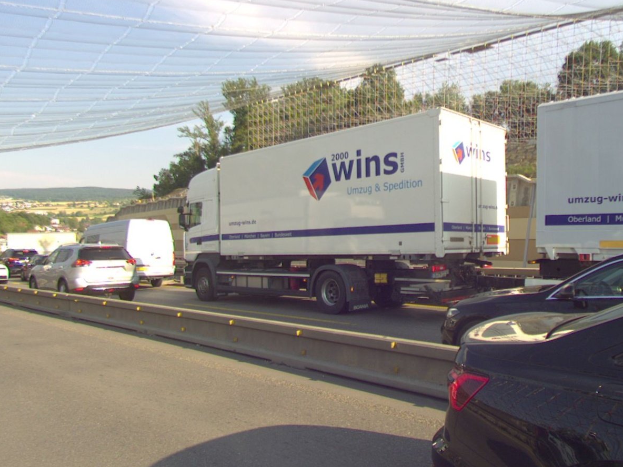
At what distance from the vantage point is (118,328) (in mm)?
10431

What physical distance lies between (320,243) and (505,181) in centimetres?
427

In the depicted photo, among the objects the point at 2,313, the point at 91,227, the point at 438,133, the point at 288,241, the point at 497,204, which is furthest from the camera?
the point at 91,227

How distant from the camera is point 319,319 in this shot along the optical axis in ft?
35.8

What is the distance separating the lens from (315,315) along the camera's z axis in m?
11.9

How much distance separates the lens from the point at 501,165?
10989 mm

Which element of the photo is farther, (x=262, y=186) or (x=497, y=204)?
(x=262, y=186)

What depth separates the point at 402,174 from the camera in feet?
33.1

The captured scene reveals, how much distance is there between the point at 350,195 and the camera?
36.6ft

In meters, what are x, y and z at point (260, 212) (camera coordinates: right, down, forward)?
(-1.24, -0.50, 13.50)

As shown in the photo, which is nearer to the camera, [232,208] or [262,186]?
[262,186]

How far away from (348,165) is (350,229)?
132 centimetres

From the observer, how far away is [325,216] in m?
11.7

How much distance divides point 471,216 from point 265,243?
5.37 metres

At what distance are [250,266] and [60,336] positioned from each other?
22.9 feet

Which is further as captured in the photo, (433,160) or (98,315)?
(98,315)

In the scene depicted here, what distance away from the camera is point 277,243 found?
12969mm

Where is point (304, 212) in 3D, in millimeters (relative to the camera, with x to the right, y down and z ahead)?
(-133, -482, 12243)

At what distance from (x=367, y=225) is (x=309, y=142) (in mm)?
2588

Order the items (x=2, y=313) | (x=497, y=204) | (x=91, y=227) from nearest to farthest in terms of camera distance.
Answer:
(x=497, y=204) → (x=2, y=313) → (x=91, y=227)

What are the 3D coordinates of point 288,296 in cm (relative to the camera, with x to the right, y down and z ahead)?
(-52, 147, 1277)

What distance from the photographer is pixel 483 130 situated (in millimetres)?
10481

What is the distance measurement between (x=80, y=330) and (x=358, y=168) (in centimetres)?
621
